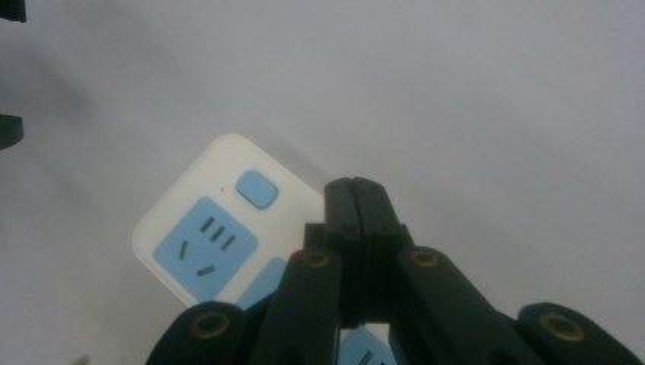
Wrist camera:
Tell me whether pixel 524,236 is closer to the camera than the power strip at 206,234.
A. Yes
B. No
B
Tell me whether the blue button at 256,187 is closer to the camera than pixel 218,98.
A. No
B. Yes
B
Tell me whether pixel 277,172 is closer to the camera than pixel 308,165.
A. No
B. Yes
B
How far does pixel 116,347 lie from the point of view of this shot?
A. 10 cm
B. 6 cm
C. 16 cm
C
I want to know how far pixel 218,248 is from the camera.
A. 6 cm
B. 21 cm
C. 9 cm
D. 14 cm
D
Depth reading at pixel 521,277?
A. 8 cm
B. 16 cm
B
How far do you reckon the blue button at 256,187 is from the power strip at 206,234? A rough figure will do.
3 cm.
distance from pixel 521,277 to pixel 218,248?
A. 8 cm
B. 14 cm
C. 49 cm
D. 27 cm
B
